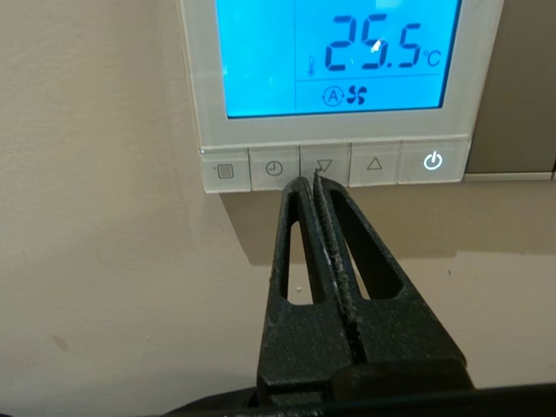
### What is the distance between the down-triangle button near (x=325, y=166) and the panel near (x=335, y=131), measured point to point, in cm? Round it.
roughly 1 centimeter

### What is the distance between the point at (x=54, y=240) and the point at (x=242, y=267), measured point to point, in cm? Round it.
roughly 8 centimeters

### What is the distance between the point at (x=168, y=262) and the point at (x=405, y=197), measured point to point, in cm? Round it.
roughly 10 centimeters

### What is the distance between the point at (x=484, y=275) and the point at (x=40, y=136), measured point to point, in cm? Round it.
roughly 18 centimeters

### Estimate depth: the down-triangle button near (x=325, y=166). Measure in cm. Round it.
roughly 12 centimeters

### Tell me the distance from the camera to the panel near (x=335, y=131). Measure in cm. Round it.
roughly 11 centimeters

